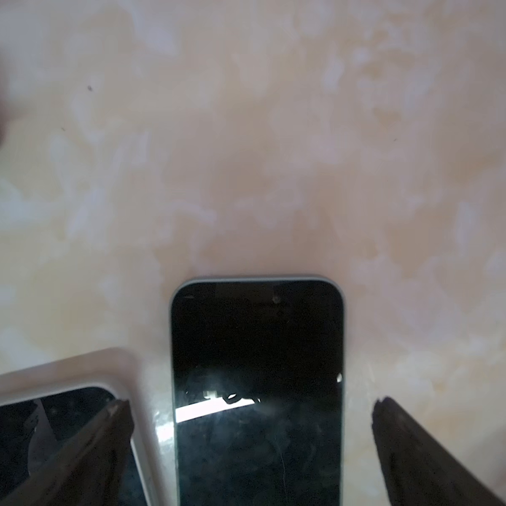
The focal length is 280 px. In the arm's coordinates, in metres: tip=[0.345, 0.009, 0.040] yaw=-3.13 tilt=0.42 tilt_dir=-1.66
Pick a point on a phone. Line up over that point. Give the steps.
Phone: pixel (257, 332)
Spot straight below the gripper: (248, 377)
Gap right in the picture ≈ 0.004 m
Gap up in the picture ≈ 0.018 m
Picture right, in the arm's axes = (cos(yaw), sin(yaw)) = (cos(-3.13), sin(-3.13)) = (-1.000, -0.012)
Picture up, in the arm's axes = (-sin(yaw), cos(yaw)) = (0.012, -1.000)
Move = gap right × picture right + gap up × picture up = 0.004 × (-1.000, -0.012) + 0.018 × (0.012, -1.000) = (-0.004, -0.018) m
New position = tip + move = (0.345, 0.009) + (-0.004, -0.018) = (0.341, -0.009) m
Length of the move = √((-0.004)² + (-0.018)²) = 0.018 m
Lined up before moving (within 0.02 m)? 0.018 < 0.02, so yes
